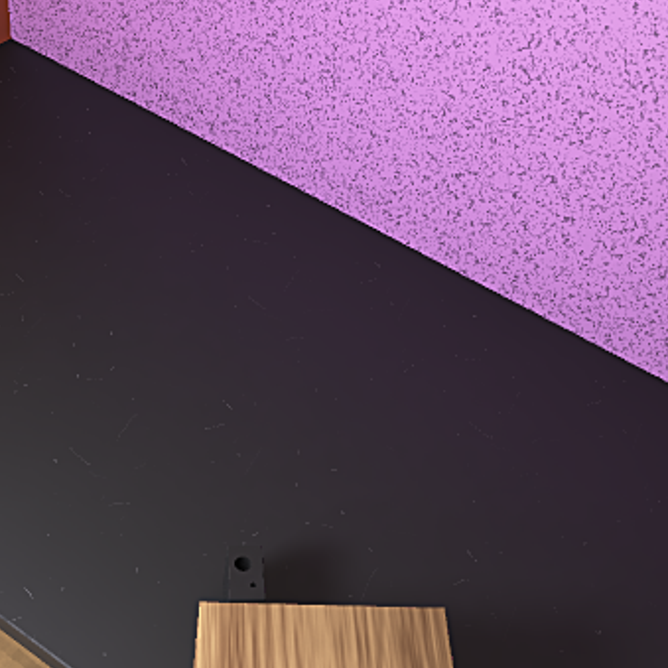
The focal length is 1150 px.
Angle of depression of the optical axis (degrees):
44°
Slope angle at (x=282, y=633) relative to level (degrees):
0°
